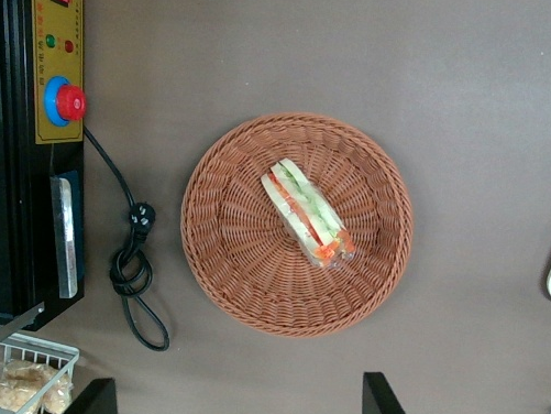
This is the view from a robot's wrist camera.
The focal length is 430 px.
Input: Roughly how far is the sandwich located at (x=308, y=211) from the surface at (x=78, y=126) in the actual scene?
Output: It's about 0.327 m.
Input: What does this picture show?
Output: A wrapped sandwich lies in a brown woven basket on a grey surface, with a black machine with a yellow control panel, a bundled black power cord and a white wire basket holding wrapped food to the left.
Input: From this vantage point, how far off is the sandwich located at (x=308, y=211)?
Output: Close to 0.487 m.
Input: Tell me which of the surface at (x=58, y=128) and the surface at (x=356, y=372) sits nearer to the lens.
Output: It's the surface at (x=58, y=128).
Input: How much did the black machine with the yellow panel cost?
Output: I can't tell its price from the photo.
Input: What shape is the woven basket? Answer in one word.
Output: Round
